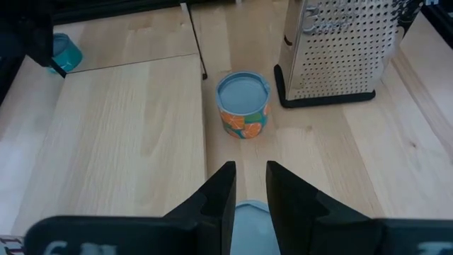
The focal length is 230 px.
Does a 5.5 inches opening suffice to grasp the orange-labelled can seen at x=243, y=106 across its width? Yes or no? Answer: Yes.
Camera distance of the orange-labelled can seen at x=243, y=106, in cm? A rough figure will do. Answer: 26 centimetres.
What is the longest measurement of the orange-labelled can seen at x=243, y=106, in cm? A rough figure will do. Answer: 8 centimetres.
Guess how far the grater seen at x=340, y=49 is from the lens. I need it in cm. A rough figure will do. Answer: 24 centimetres.
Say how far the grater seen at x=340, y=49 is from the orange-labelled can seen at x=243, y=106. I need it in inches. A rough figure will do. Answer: 5 inches.
